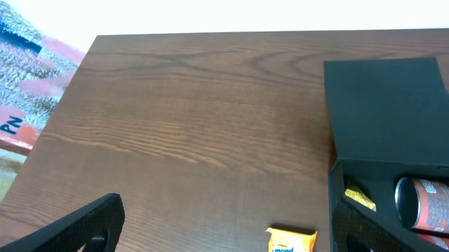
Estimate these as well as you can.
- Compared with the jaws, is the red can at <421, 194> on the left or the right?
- Right.
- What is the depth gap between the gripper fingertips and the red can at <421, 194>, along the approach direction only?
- 149mm.
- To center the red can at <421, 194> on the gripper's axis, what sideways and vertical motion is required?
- Right: 249mm / down: 132mm.
